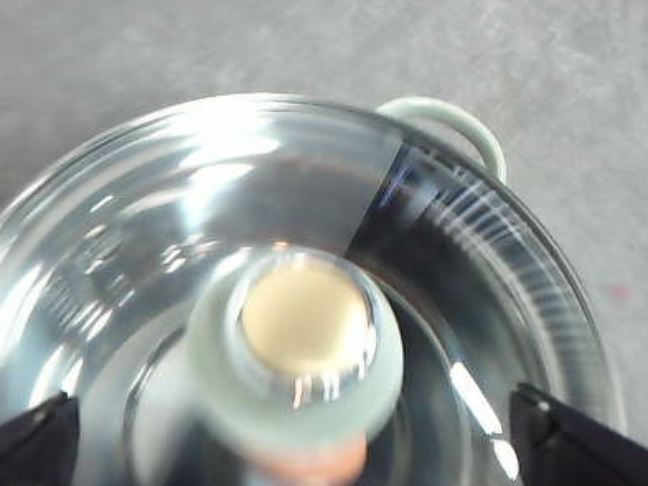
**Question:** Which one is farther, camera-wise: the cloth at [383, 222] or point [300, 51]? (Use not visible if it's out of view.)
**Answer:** not visible

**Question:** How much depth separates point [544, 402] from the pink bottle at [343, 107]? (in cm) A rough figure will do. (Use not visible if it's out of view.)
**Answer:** not visible

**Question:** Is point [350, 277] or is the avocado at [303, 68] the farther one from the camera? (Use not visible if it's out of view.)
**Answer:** not visible

